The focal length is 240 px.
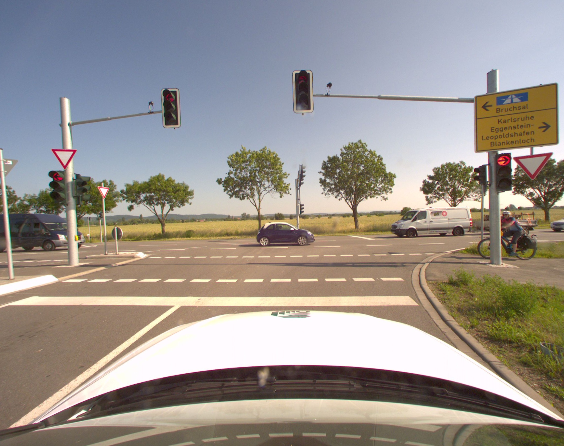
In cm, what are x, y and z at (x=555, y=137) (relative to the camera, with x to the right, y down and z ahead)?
(793, -244, 670)

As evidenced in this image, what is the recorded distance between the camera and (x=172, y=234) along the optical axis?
116 feet

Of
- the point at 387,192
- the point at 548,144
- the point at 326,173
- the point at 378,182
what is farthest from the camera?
the point at 378,182

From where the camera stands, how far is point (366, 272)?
6556mm

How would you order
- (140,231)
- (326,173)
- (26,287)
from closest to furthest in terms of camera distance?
(26,287) → (326,173) → (140,231)

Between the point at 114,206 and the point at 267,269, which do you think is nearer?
the point at 267,269

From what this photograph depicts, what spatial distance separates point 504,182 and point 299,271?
44714 millimetres

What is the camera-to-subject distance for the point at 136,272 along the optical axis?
7.32m

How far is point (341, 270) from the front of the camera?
6.87 m

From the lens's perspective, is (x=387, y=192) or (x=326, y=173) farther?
(x=326, y=173)

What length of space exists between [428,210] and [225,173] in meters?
23.9

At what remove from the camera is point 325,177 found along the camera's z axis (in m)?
37.4

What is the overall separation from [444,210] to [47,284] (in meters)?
22.3

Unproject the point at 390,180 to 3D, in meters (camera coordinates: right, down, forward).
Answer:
(15.23, -5.85, 32.94)

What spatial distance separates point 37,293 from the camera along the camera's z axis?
5.36 m

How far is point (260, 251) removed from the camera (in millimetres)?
11979

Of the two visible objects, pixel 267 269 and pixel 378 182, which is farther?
pixel 378 182

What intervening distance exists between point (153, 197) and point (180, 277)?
31.4m

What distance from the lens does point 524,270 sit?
661cm

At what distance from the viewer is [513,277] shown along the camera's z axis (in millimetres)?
5856

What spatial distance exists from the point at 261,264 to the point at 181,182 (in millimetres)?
33270

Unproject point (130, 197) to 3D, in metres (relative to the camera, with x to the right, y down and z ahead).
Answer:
(-20.23, -3.42, 32.30)

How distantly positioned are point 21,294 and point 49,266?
4.76m
